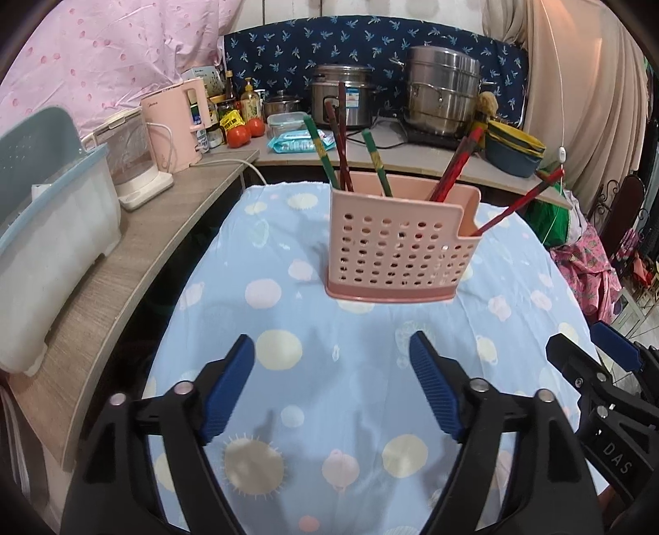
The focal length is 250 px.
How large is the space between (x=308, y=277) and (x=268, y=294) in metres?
0.060

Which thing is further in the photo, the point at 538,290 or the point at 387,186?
the point at 538,290

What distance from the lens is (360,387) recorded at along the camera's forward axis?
0.246 m

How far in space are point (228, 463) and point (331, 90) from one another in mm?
994

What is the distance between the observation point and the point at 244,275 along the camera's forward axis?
13.78 inches

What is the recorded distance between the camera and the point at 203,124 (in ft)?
1.751

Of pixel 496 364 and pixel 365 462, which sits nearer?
pixel 365 462

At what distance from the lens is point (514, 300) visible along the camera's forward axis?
1.057 feet

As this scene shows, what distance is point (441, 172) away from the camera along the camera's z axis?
1.992 ft

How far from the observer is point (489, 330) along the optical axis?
28.7 centimetres

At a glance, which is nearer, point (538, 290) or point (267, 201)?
point (538, 290)

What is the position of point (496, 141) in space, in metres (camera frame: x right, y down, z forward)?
(0.556, -0.420, 0.635)

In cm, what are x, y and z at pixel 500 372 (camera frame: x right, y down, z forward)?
(21.2, 13.2, 24.3)

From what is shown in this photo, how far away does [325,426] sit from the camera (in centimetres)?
21.5

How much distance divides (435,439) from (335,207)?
0.861 ft

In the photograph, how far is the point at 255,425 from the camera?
0.211 metres

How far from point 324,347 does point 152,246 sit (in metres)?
0.317
